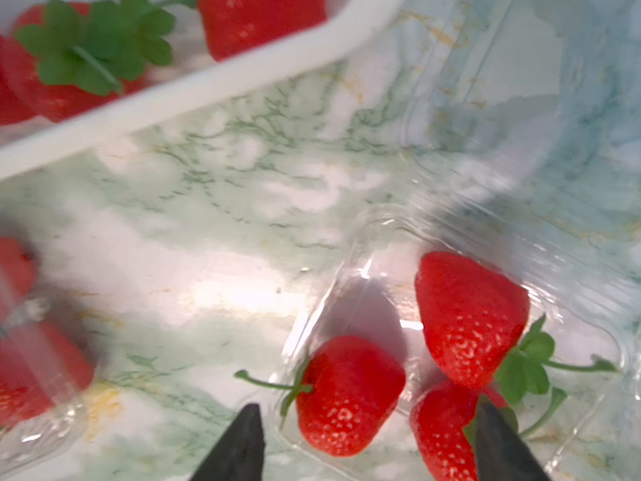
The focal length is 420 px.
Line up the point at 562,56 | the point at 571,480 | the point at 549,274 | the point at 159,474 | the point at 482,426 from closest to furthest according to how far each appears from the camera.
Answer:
the point at 482,426 → the point at 562,56 → the point at 549,274 → the point at 571,480 → the point at 159,474

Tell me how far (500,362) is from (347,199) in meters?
0.074

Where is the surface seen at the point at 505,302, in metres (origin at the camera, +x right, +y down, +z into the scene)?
(0.061, 0.018, 0.134)

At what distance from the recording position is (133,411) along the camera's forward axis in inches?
8.36

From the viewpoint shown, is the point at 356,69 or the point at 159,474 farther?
the point at 159,474

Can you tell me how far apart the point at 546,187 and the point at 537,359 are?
56 millimetres

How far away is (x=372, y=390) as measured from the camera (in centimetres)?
15.6

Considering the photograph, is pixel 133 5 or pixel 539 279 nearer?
pixel 133 5

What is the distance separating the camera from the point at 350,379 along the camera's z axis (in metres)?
0.155

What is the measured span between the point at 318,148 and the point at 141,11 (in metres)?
0.072

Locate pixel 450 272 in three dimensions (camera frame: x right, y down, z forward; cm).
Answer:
(4.6, 1.0, 14.3)

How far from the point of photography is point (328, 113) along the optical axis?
0.149 metres

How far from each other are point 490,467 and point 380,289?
9.2 centimetres

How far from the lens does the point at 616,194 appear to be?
139 mm

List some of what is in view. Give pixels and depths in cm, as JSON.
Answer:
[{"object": "table", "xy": [190, 187], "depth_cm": 17.0}, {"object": "open container", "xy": [366, 299], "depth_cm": 17.1}]

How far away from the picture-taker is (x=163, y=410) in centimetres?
20.9

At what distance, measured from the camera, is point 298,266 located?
171mm

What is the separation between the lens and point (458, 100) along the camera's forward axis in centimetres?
13.9
